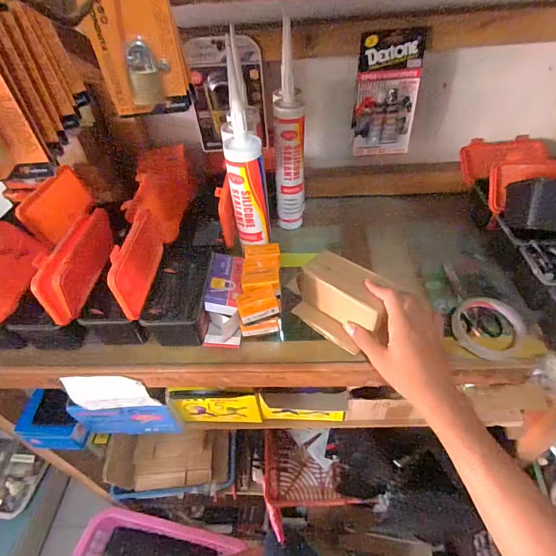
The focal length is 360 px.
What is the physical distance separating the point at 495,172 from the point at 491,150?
10.1 cm

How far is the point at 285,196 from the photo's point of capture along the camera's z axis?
0.615m

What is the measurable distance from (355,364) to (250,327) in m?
0.146

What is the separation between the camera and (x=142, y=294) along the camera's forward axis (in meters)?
0.463

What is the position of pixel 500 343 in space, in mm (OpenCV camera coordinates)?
(286, 84, 457)

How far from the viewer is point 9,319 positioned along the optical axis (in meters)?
0.458

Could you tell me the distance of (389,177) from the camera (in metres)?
0.677

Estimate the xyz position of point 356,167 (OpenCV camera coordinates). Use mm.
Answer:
(153, -216, 696)

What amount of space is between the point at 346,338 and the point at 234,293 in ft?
0.539

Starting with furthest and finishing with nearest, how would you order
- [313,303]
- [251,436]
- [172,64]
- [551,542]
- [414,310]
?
[251,436] → [313,303] → [414,310] → [551,542] → [172,64]

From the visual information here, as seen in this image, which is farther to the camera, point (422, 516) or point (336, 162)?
point (422, 516)

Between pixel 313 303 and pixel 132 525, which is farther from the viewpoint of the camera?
pixel 132 525

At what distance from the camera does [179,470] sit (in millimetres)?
798

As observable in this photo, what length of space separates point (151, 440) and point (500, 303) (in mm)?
774

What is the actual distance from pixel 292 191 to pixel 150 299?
29.1cm

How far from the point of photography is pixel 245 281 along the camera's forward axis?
483 millimetres

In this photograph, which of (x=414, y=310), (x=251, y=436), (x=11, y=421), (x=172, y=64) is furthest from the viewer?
(x=251, y=436)

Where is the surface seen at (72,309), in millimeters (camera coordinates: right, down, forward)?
(-252, 38, 436)

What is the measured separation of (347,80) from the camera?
60.9cm

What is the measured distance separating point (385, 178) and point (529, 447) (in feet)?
1.811

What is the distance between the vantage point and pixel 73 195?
59.7 cm

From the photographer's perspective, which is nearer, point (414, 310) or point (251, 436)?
point (414, 310)

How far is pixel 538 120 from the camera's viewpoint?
65.3 centimetres
